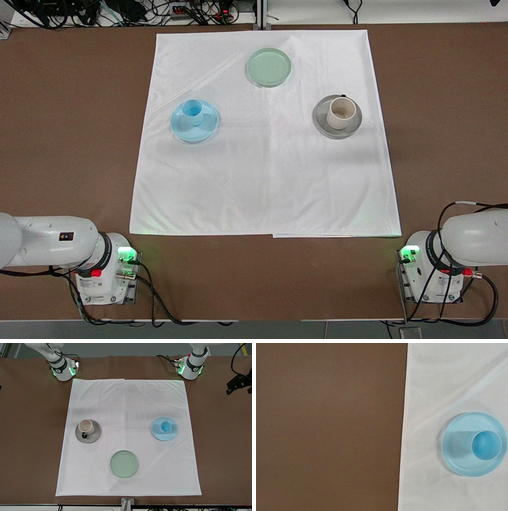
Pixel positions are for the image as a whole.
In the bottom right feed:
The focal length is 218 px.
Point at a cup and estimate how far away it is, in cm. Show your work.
Pixel: (486, 446)
Opposite edges: (452, 445), (502, 445)
Span in pixels = 502 - 452 = 50 px
Actual span ≈ 12.9 cm
Distance = focal length · actual span / span in pixels = 218 · 12.9 / 50 = 56.2 cm
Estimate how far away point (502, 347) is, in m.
0.584
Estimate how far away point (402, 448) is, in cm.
62.6
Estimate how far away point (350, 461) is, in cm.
63.4
